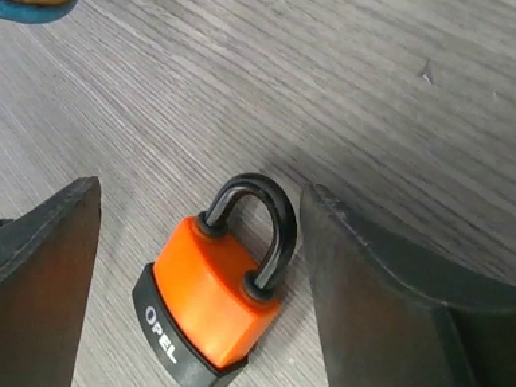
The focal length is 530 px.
<question>Give your best guess for how wide the padlock is.</question>
<answer>about 42 millimeters</answer>
<question>What's the camera depth reading for the padlock?</question>
<answer>about 160 millimeters</answer>
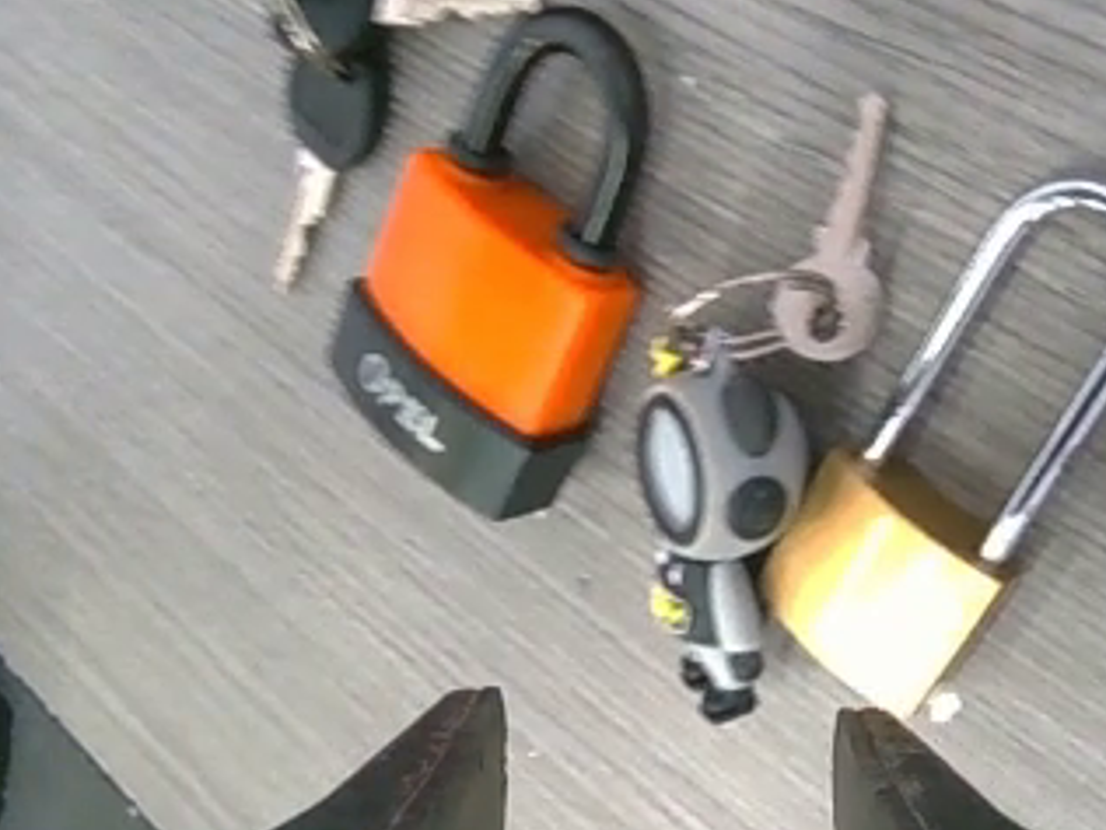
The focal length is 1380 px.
<question>What's the camera depth reading for the grey figure-shaped key fob?</question>
<answer>about 180 millimeters</answer>
